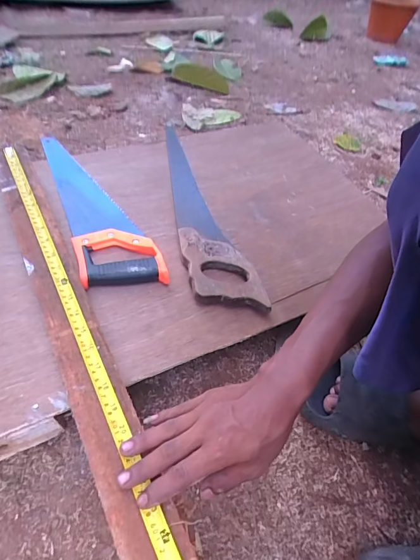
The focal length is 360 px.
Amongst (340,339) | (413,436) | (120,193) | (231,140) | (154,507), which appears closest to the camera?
(154,507)

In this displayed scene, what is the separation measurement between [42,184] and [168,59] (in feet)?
3.23

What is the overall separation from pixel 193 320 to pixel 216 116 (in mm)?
773

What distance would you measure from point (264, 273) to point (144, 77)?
1.07 meters

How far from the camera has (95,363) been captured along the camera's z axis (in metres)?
0.40

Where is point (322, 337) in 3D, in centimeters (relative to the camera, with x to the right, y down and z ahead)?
(12.1, 6.2, 39.1)

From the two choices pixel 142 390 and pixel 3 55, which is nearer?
pixel 142 390

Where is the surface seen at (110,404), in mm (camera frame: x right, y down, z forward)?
(-105, 131, 381)

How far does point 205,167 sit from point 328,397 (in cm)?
48.6

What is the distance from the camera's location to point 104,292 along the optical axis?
0.51 metres

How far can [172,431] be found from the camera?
0.36m

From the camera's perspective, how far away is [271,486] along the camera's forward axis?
438 millimetres

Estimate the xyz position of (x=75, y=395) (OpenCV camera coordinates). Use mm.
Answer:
(-142, 122, 381)

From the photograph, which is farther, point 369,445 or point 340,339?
point 369,445

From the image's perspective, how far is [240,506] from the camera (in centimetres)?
42.2

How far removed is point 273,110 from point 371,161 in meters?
0.36

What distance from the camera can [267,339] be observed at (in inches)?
22.33

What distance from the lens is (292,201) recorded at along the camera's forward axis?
68.2cm

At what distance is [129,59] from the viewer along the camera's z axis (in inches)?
51.29

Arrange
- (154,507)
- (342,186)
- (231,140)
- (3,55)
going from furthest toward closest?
(3,55)
(231,140)
(342,186)
(154,507)

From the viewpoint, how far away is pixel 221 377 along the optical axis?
1.724ft

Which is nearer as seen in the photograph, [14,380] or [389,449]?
[14,380]

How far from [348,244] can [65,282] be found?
46.1 cm
